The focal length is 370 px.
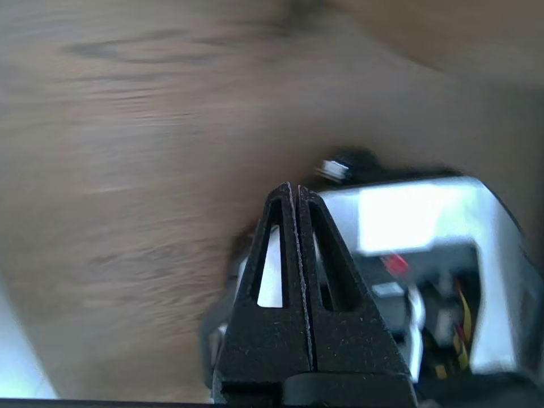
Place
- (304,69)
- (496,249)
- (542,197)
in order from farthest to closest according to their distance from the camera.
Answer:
(542,197), (304,69), (496,249)

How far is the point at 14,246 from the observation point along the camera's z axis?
768 mm

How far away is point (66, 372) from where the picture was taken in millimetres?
900

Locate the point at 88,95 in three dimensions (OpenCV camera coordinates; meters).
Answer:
(-0.344, -0.203, 0.683)

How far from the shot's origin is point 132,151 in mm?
728

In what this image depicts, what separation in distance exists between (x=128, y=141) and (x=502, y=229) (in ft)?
2.230

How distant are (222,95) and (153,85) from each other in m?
0.131

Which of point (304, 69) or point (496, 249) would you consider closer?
point (496, 249)

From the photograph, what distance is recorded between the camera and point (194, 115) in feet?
2.367

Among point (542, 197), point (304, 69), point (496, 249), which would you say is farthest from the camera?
point (542, 197)

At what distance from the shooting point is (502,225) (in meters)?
0.586

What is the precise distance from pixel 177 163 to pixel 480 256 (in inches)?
22.78

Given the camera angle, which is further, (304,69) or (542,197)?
(542,197)

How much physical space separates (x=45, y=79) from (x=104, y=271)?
411 millimetres

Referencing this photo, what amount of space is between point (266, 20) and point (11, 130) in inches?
20.62

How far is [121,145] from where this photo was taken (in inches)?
28.42

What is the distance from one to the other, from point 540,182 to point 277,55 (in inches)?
26.35

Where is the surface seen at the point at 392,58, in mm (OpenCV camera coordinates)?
(239, -290, 740)

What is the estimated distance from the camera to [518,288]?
0.656 metres

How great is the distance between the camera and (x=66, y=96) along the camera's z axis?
0.679 meters

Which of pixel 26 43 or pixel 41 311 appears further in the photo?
pixel 41 311

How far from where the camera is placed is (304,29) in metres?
0.700

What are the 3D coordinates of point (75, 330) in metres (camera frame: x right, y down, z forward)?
(-0.467, 0.300, 0.859)
